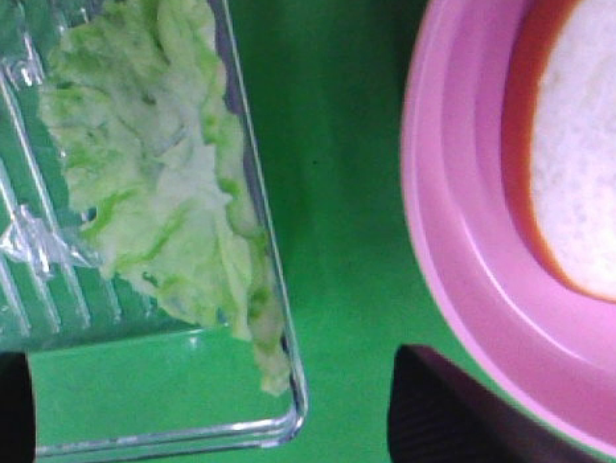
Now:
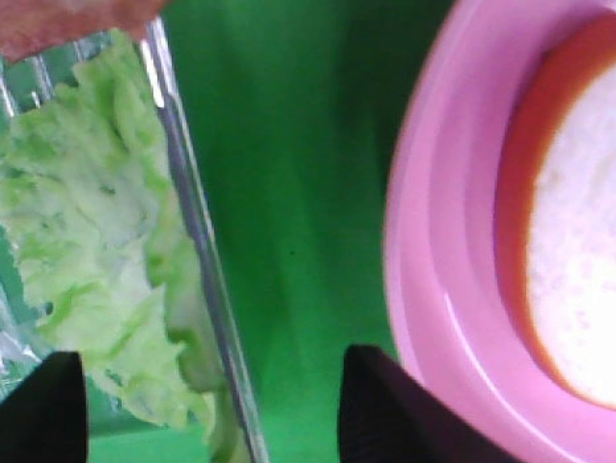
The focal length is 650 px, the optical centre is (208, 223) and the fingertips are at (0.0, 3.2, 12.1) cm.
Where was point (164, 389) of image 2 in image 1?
[196, 290]
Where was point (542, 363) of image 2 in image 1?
[542, 256]
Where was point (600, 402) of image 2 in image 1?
[596, 294]
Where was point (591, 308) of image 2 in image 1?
[587, 202]
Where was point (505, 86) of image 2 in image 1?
out of view
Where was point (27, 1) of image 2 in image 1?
out of view
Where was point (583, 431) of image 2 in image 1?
[581, 328]
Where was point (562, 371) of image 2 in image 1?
[560, 263]
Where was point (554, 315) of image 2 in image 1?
[554, 209]
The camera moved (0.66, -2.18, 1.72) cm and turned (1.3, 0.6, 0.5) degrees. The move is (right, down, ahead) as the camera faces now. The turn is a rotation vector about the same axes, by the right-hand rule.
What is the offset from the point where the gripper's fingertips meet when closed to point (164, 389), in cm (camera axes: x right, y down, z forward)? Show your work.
In image 1: (196, 290)
Lens distortion: small
Without the rotation = (196, 290) rotated by (-1.3, -0.6, -0.5) degrees = (190, 305)
Disparity in y = 305 - 389 = -84 px
Pixels from centre = 305 - 223 = 82 px
Depth = (focal length * move down - pixels from centre * move ahead) / disparity = (650 * (-2.18) - 82 * 1.72) / (-84) = (-1417 - 141.04) / (-84) = -1558.04 / (-84) = 18.5 cm
Right of the camera = (x - centre x) * depth / focal length = (164 - 208) * 18.5 / 650 = -1.3 cm
Down from the camera = (y - centre y) * depth / focal length = (389 - 223) * 18.5 / 650 = 4.7 cm
From the fingertips = (right, down, depth) - fingertips = (-1.3, 4.7, 18.5) - (0.0, 3.2, 12.1) = (-1.3, 1.5, 6.4) cm
Between the fingers? no
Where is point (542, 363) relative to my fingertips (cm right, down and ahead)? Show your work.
In image 1: (542, 256)
Lens distortion: small
Without the rotation = (542, 256) rotated by (-1.3, -0.6, -0.5) degrees = (534, 268)
Disparity in y = 268 - 363 = -95 px
Pixels from centre = 268 - 223 = 45 px
Depth = (focal length * move down - pixels from centre * move ahead) / disparity = (650 * (-2.18) - 45 * 1.72) / (-95) = (-1417 - 77.4) / (-95) = -1494.4 / (-95) = 15.7 cm
Right of the camera ~ 7.9 cm
Down from the camera ~ 3.3 cm
From the fingertips = (right, down, depth) - fingertips = (7.9, 3.3, 15.7) - (0.0, 3.2, 12.1) = (7.9, 0.1, 3.6) cm
Between the fingers? no
